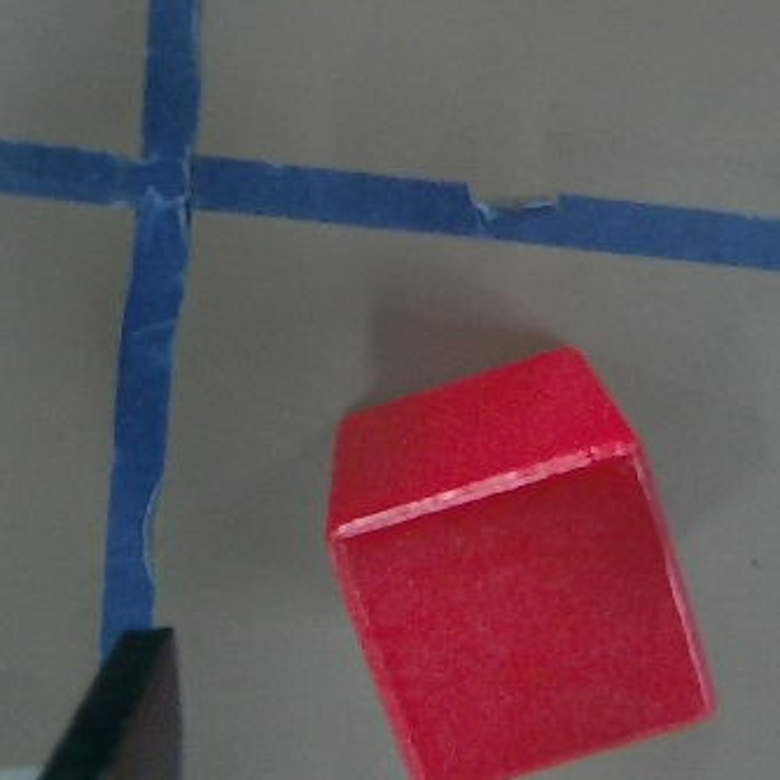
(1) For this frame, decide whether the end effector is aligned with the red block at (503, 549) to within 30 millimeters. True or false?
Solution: True
